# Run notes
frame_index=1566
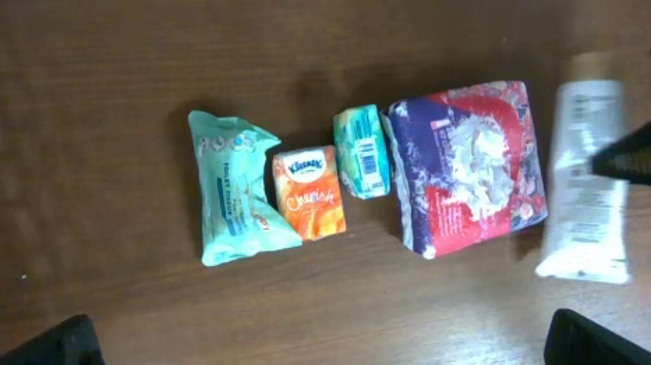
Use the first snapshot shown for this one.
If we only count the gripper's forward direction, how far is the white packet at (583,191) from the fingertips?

30 cm

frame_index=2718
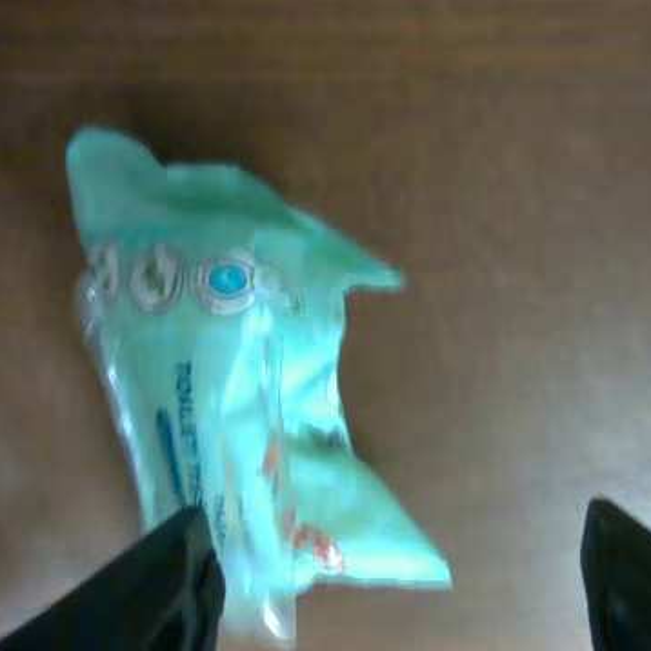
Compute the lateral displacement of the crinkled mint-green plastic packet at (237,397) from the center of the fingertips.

3 cm left

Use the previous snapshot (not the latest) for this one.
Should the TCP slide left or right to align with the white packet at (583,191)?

right

